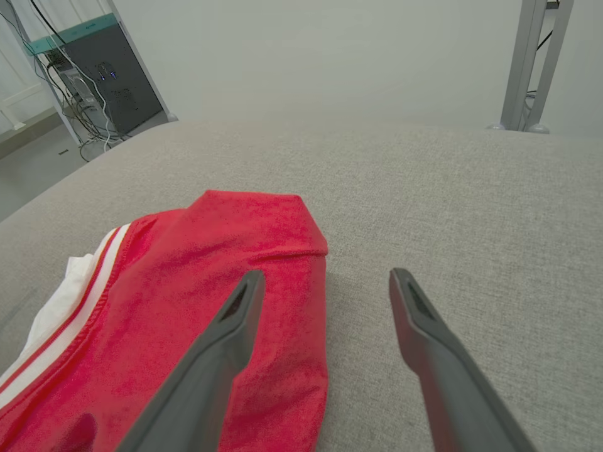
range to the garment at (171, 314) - 161 millimeters
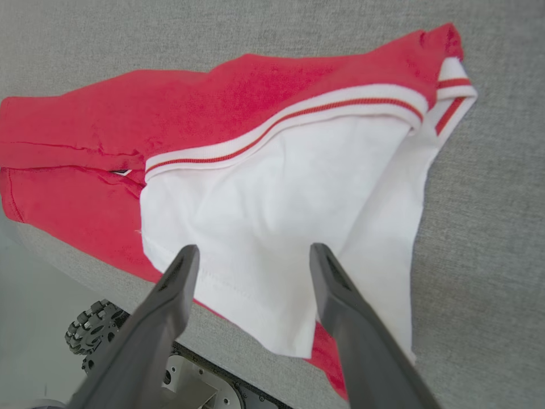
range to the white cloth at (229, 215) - 140 millimeters
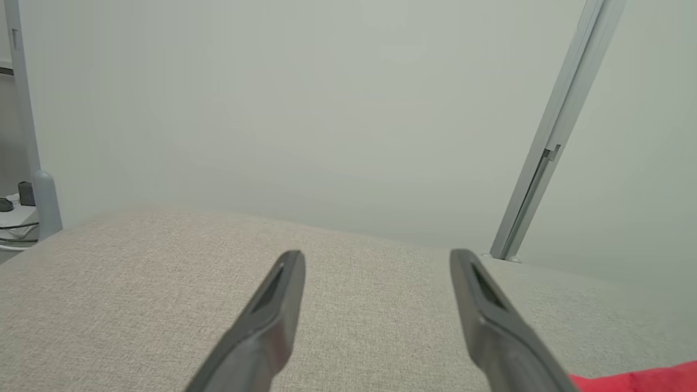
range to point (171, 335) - 276 millimeters
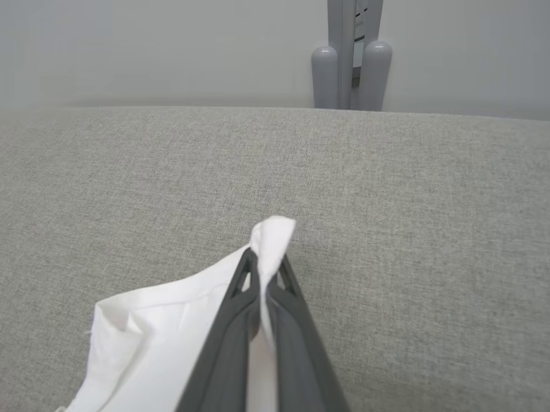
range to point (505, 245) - 157 millimeters
